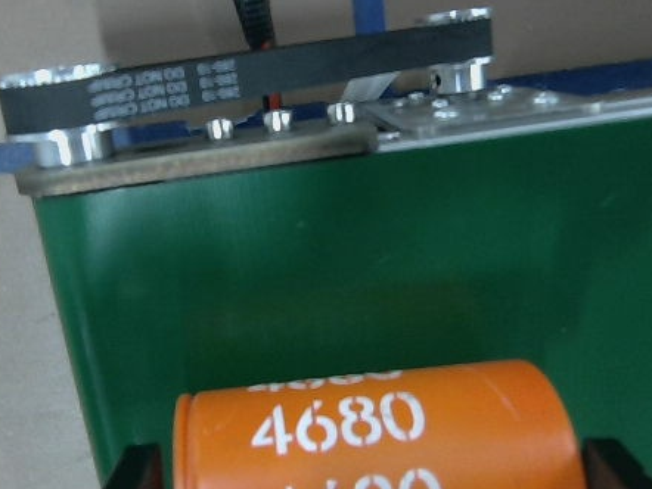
Q: How much distance separates the camera from the point at column 537, row 109? Use inches. Roughly is fine. Say it as you would aloud.
A: six inches
Q: I'd like to know the distance between the point at column 587, row 379 and the point at column 537, row 109. Use inches. Roughly is fine. Say it as you would aloud.
A: three inches
Q: Find which of the point at column 407, row 59 and the point at column 167, row 87 lies farther from the camera.
A: the point at column 407, row 59
Q: What's the distance from my viewpoint to the point at column 561, row 261? Use inches. Roughly is fine. Say it as you would aloud.
A: seven inches
